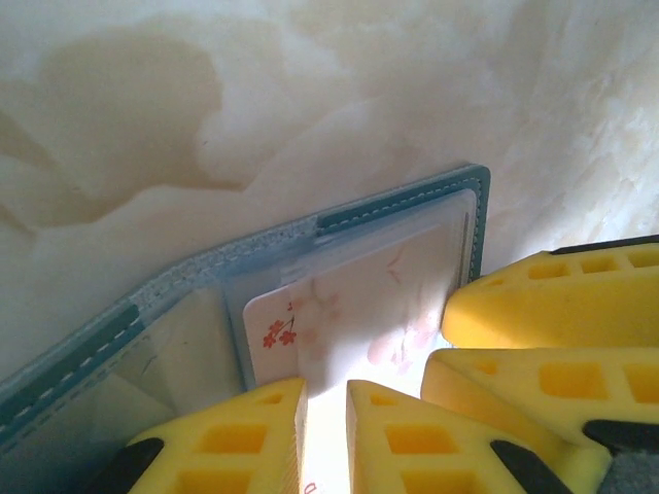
- Is the blossom-printed credit card at (273,329) less than 20 cm out from the lens? (Y/N)
- Y
- What is the distance between the camera and the bench at (310,93)?
- about 7.8 cm
- The blossom-printed credit card at (273,329) to the bench at (310,93), how far?
- about 4.9 cm
- Between the spot at pixel (603,357) and the spot at pixel (568,316), which is nearer the lens?
- the spot at pixel (603,357)
- Report the depth value at the card holder at (402,211).
- about 10.3 cm
- Is the spot at pixel (14,374) nearer than 16 cm to the camera or not? (Y/N)
- Y
